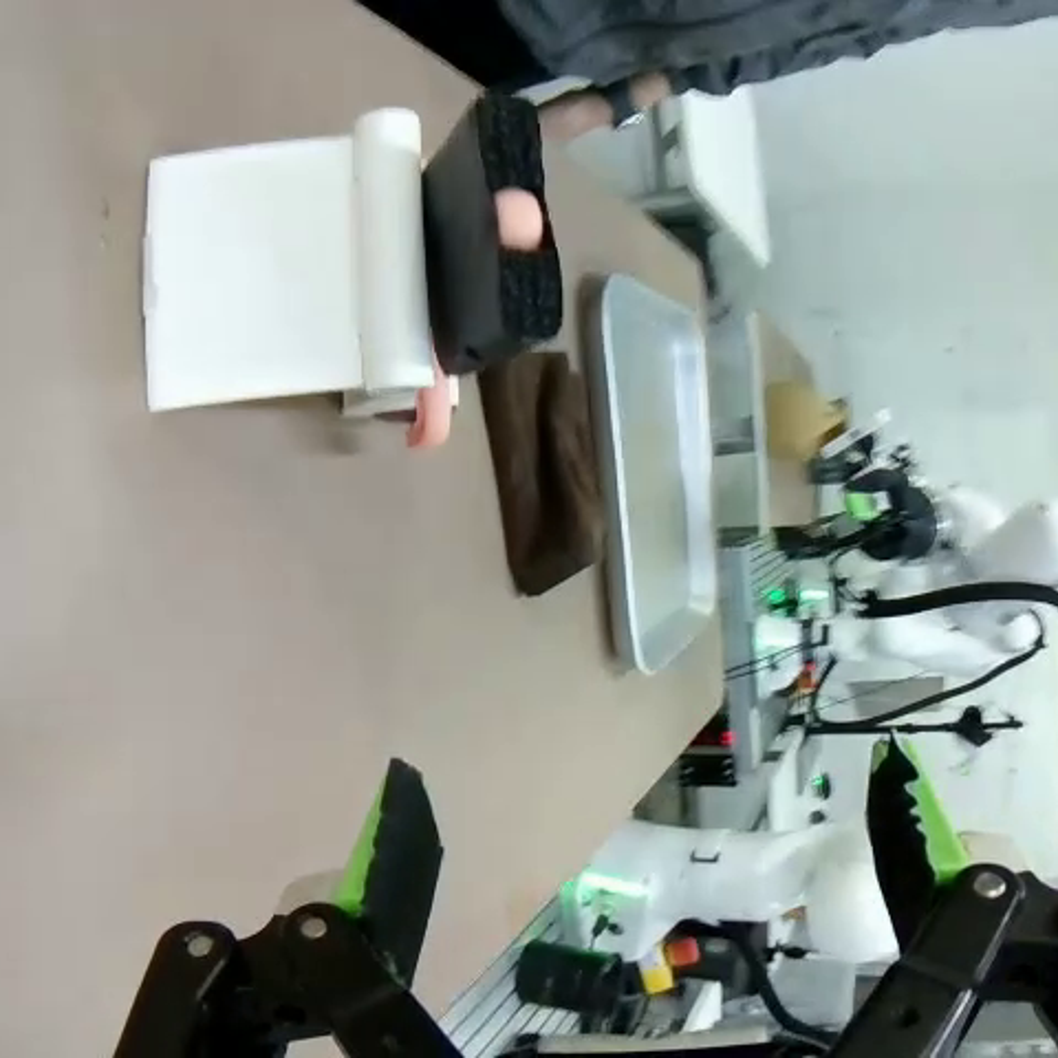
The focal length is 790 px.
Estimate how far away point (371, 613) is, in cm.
39.6
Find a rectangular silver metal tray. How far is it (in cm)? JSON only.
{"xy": [646, 369], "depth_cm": 81.6}
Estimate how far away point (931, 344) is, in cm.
382.6
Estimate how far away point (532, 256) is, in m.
0.24
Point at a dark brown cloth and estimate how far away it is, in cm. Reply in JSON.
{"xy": [534, 395], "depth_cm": 55.3}
